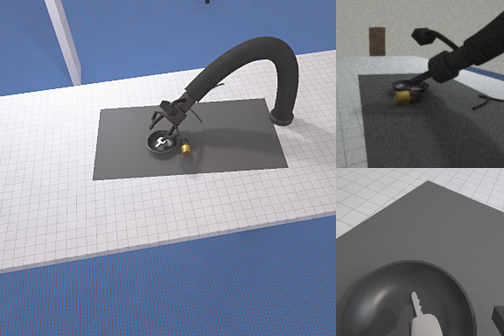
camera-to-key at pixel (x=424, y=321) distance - 13.1 cm.
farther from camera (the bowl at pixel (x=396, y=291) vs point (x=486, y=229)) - Point (x=486, y=229).
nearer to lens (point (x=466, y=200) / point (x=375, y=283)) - Point (x=375, y=283).
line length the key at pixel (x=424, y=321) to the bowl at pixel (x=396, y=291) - 4.1 cm.
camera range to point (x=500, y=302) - 15.6 cm.
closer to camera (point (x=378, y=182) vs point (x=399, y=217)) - Point (x=399, y=217).
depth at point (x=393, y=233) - 20.7 cm.
